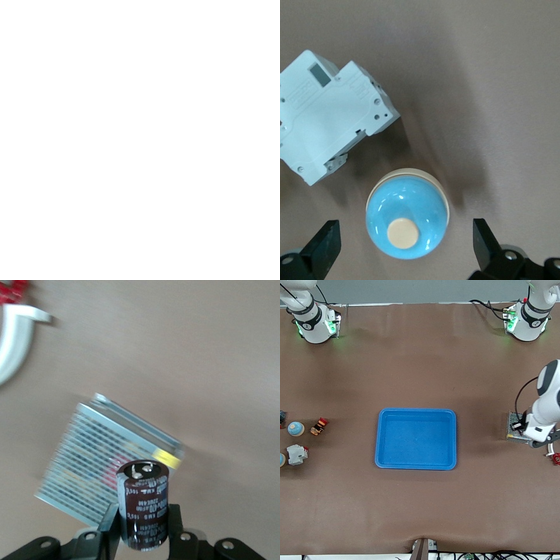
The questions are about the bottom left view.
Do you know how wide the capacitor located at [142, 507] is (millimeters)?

about 29 millimeters

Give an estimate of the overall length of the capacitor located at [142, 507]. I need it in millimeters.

about 54 millimeters

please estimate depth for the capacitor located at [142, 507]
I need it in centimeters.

about 13.6 centimeters

